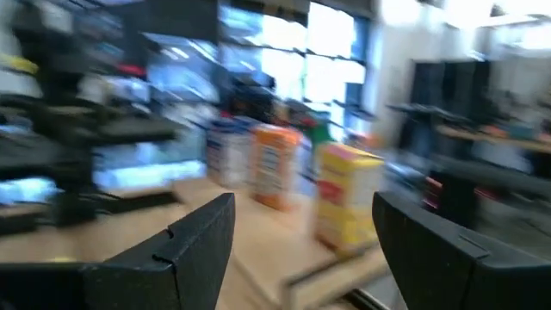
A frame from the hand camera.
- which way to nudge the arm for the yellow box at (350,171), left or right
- right
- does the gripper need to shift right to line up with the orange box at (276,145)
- no
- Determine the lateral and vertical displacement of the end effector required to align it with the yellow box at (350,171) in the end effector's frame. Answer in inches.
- right: 2.5 inches, then down: 2.6 inches
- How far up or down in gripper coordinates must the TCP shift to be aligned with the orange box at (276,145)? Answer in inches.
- down: 3.3 inches
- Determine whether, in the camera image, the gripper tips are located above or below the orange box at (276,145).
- below
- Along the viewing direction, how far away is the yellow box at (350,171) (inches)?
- 11.9 inches
